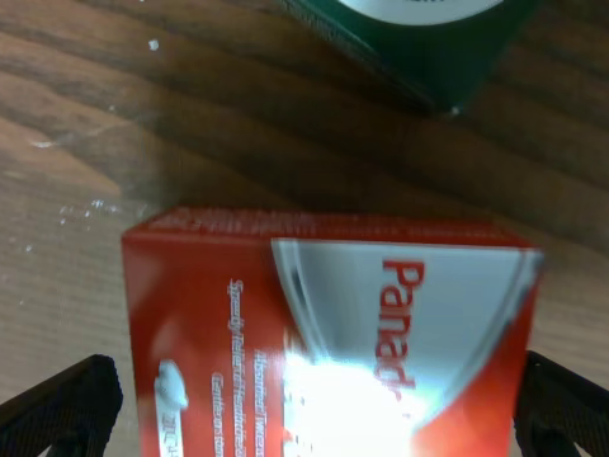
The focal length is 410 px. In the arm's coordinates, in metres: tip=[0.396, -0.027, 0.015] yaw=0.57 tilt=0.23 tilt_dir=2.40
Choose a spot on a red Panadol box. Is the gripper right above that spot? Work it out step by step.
Red Panadol box: pixel (330, 328)
Where the gripper would land: (299, 375)
Gap right in the image ≈ 0.007 m
Gap up in the image ≈ 0.015 m
Image right, in the arm's axes = (cos(yaw), sin(yaw)) = (cos(0.57), sin(0.57)) = (0.842, 0.540)
Image up, in the arm's axes = (-sin(yaw), cos(yaw)) = (-0.540, 0.842)
Move = gap right × image right + gap up × image up = 0.007 × (0.842, 0.540) + 0.015 × (-0.540, 0.842) = (-0.002, 0.016) m
New position = tip + move = (0.396, -0.027) + (-0.002, 0.016) = (0.394, -0.011) m
Length of the move = √((-0.002)² + 0.016²) = 0.016 m
Lined up (within 0.02 m)? 0.016 < 0.02, so yes
